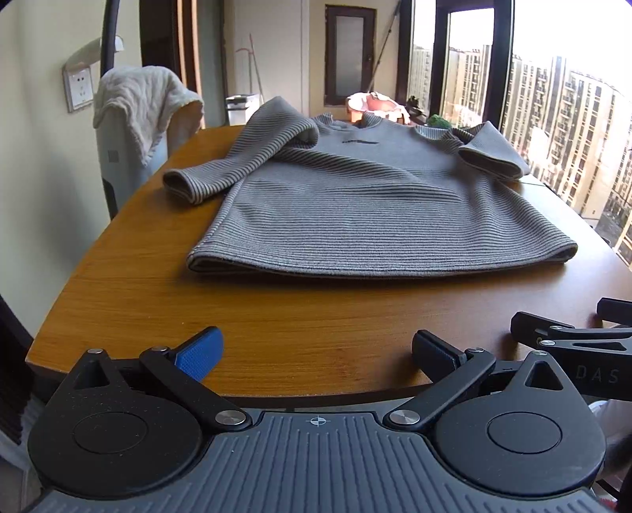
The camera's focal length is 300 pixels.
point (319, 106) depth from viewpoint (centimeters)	240.0
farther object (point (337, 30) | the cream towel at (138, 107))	point (337, 30)
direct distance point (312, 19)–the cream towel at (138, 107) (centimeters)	233.8
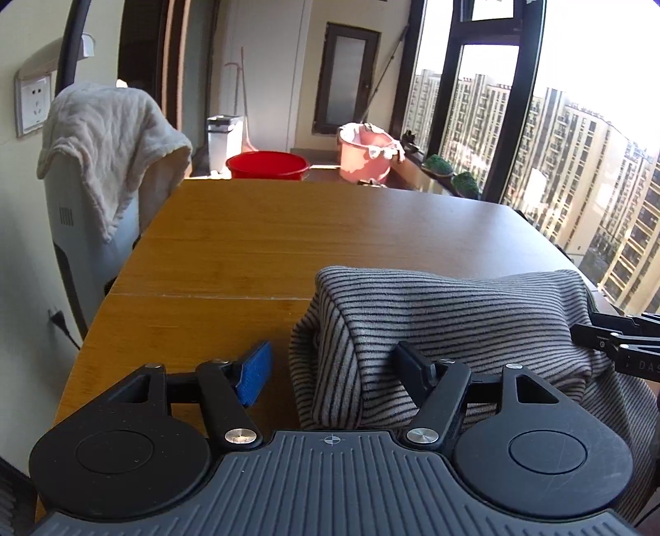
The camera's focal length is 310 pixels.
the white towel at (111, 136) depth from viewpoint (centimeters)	24.1
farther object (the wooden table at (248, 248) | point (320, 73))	point (320, 73)
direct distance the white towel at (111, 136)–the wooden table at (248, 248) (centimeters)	19.8
